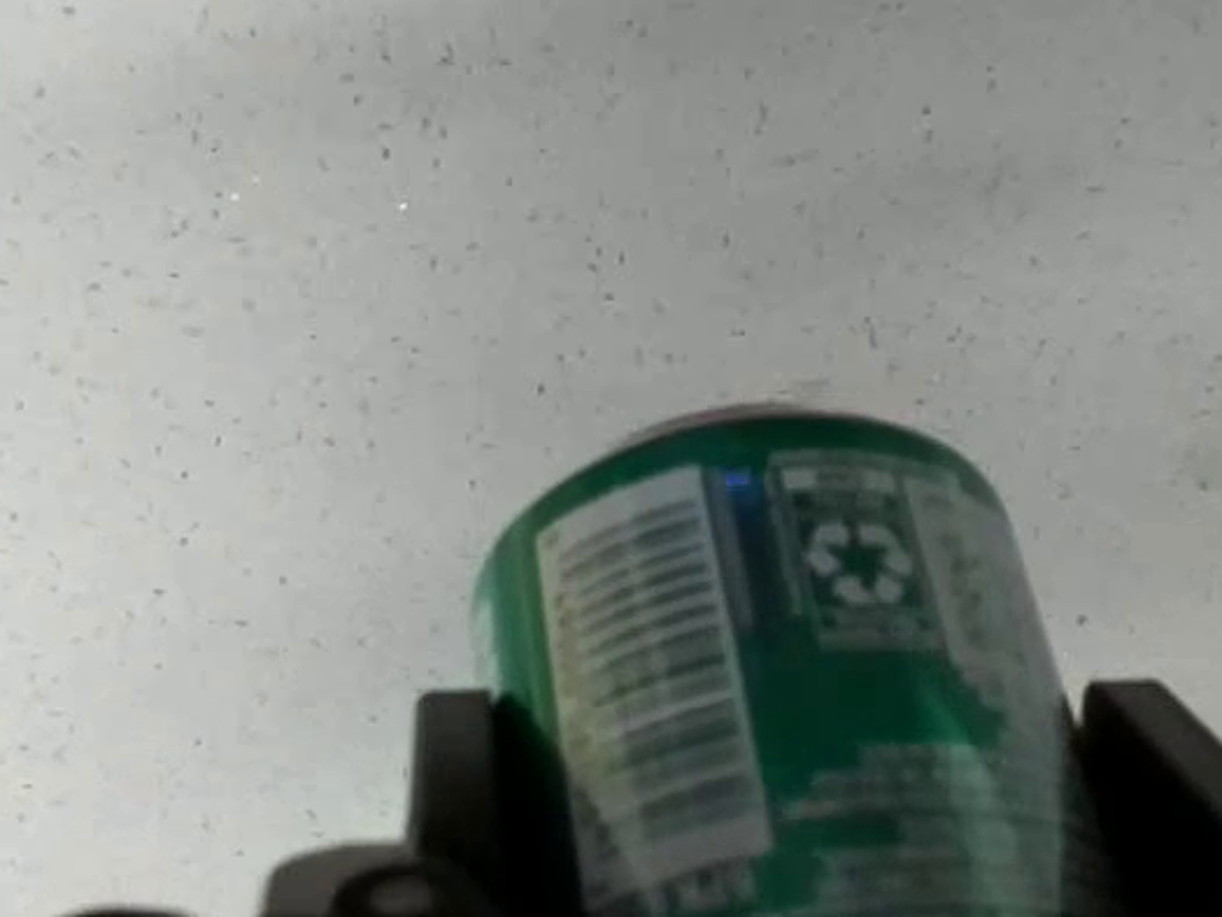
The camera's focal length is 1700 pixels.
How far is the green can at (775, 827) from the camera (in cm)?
14.6
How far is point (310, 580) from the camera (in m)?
0.538
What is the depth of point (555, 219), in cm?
48.2
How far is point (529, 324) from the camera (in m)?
0.497
